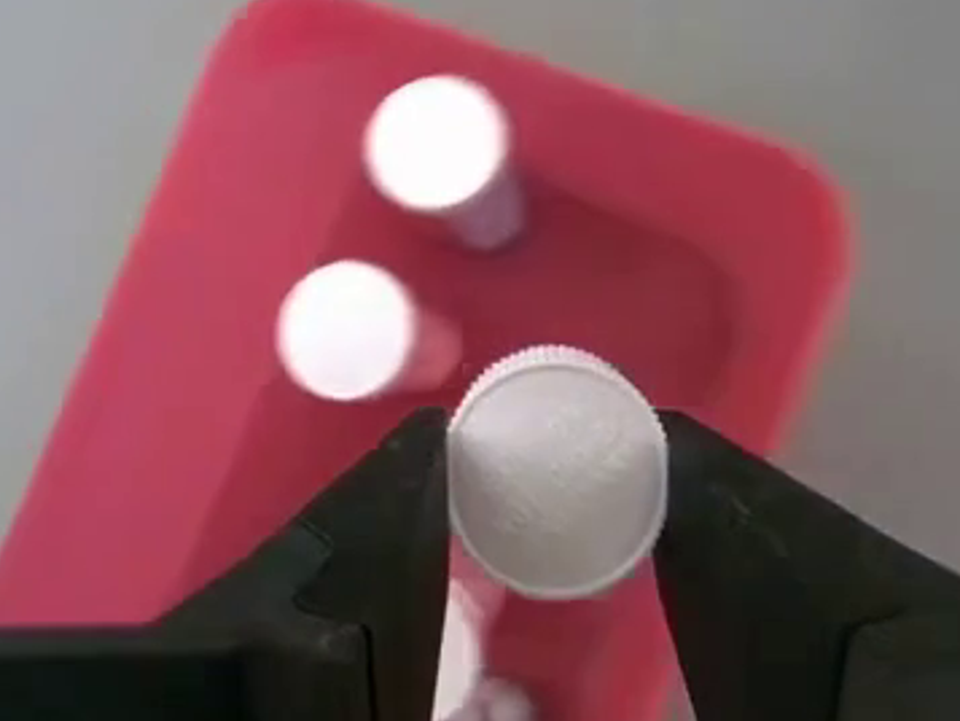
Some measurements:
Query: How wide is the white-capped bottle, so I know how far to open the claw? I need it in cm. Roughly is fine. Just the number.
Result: 2
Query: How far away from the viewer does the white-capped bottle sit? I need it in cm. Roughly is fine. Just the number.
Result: 9
